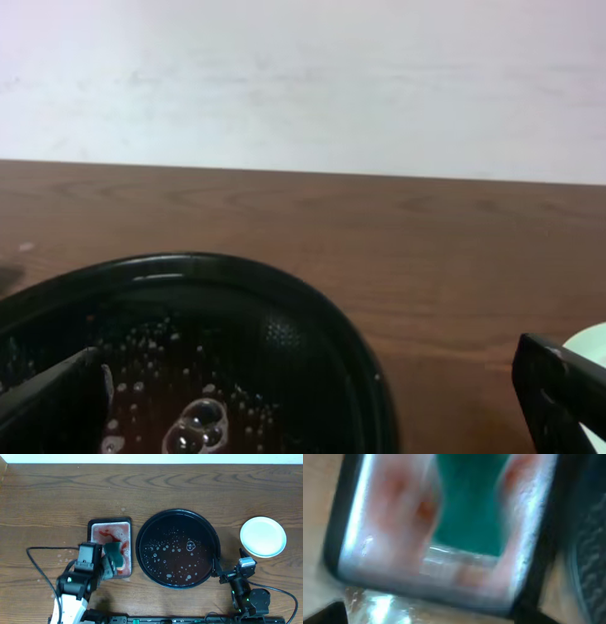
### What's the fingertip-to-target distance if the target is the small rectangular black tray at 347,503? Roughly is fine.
5 inches in a straight line.

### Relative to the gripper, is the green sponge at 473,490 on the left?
No

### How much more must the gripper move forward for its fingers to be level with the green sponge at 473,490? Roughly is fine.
5 inches ahead.

